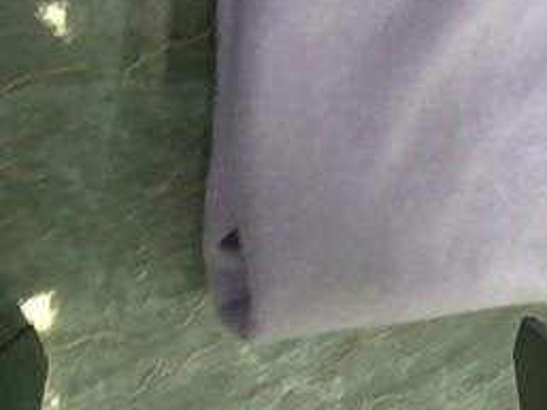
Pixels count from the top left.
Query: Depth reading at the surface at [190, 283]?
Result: 16.6 centimetres
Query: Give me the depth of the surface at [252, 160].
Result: 14.6 centimetres
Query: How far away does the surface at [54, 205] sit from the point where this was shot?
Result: 14.7 centimetres
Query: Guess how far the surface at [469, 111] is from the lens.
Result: 16.6 centimetres
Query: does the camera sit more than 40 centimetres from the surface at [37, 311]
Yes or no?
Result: no
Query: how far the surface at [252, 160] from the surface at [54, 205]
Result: 3.6 centimetres
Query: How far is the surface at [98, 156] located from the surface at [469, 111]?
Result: 7.2 centimetres
